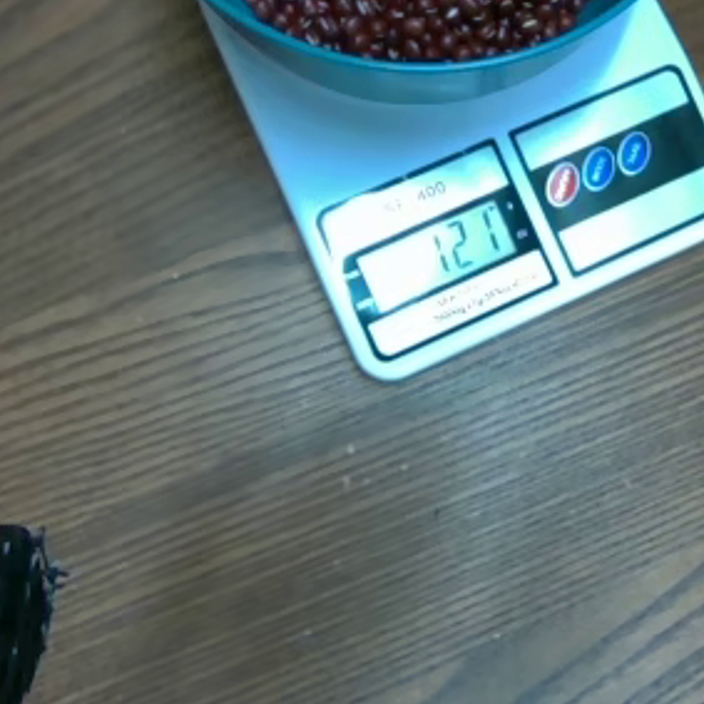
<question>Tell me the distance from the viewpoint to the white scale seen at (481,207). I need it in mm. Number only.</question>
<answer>280</answer>
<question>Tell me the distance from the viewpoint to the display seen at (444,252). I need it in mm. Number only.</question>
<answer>278</answer>
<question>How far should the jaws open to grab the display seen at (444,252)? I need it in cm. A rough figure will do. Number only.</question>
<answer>2</answer>
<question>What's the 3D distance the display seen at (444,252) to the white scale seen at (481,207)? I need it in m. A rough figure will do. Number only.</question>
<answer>0.02</answer>
